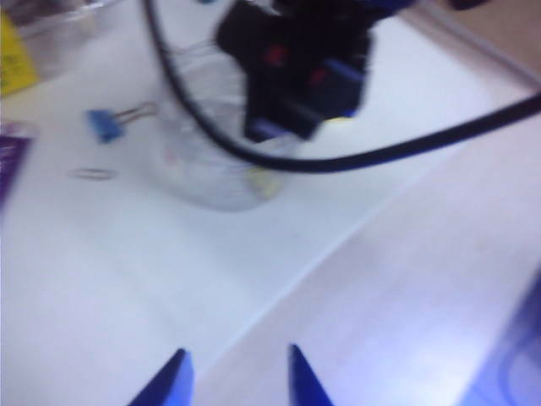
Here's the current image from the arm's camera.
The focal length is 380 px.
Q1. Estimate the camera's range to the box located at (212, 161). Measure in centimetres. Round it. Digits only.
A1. 29

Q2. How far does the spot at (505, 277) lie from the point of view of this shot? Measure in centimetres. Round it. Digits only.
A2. 36

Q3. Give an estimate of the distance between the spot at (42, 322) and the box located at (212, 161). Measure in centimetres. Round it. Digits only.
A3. 15

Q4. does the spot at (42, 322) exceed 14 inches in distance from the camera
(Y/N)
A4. N

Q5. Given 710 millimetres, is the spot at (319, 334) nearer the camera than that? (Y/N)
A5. Y

